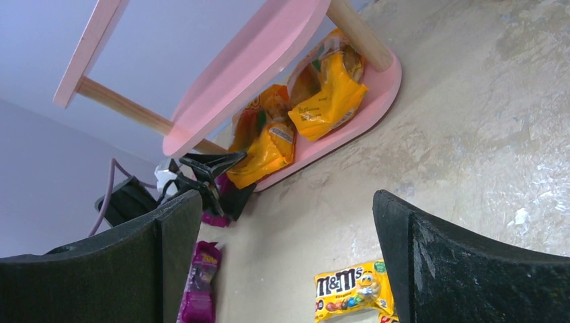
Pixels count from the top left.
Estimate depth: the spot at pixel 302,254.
452 millimeters.
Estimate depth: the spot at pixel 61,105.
380 millimeters.
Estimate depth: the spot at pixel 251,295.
497 millimeters.
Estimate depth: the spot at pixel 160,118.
533 millimeters.
